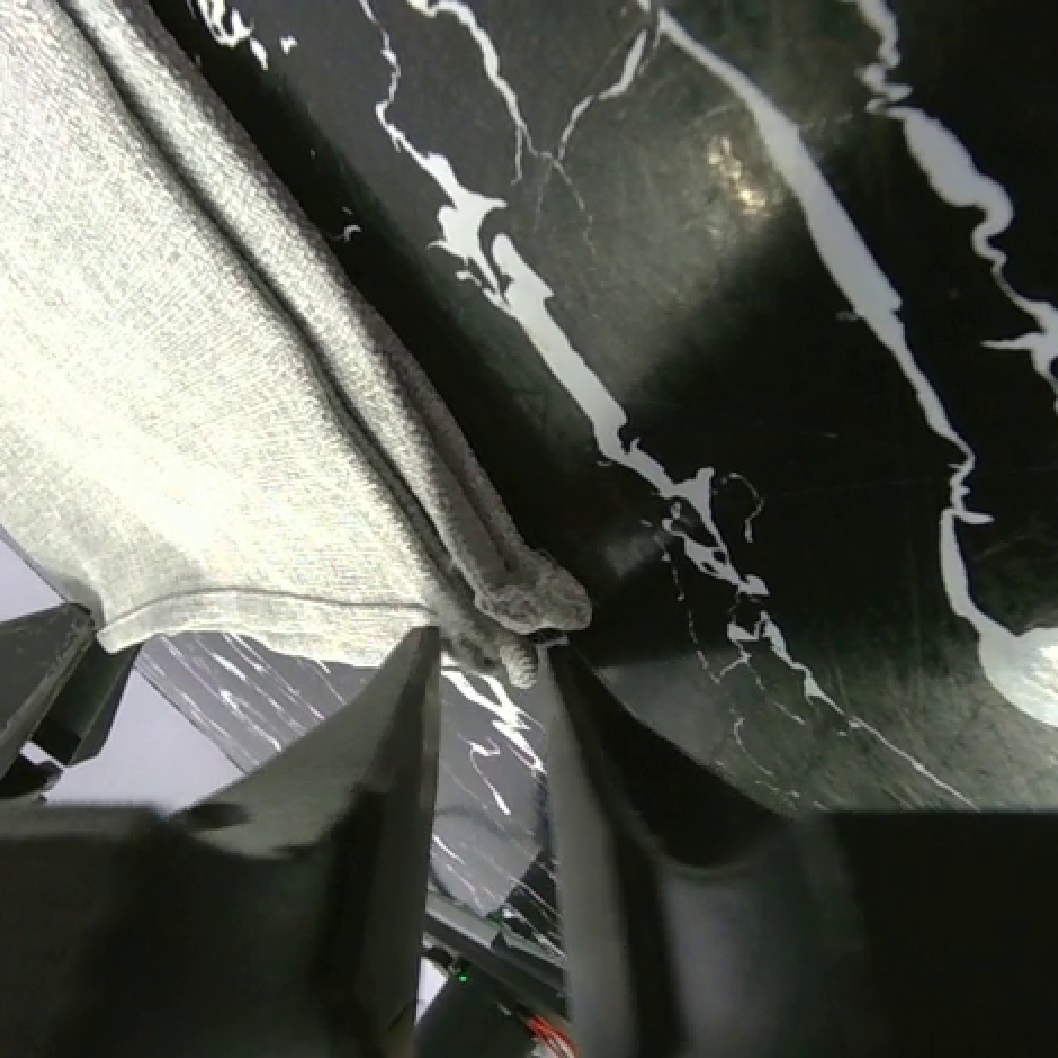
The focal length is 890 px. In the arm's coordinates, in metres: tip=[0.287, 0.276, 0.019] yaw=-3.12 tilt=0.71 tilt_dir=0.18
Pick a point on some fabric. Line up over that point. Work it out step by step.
Fabric: at (34, 237)
Going straight down, the gripper lands at: (498, 657)
Offset right in the picture ≈ -0.111 m
Offset up in the picture ≈ 0.033 m
Picture right, in the arm's axes = (cos(yaw), sin(yaw)) = (cos(-3.12), sin(-3.12)) = (-1.000, -0.022)
Picture up, in the arm's axes = (-sin(yaw), cos(yaw)) = (0.022, -1.000)
Move = offset right × picture right + offset up × picture up = -0.111 × (-1.000, -0.022) + 0.033 × (0.022, -1.000) = (0.112, -0.031) m
Goal = tip + move = (0.287, 0.276) + (0.112, -0.031) = (0.399, 0.245) m
Distance to move = √(0.112² + (-0.031)²) = 0.116 m
Lined up before moving (within 0.02 m)? 0.116 ≥ 0.02, so no
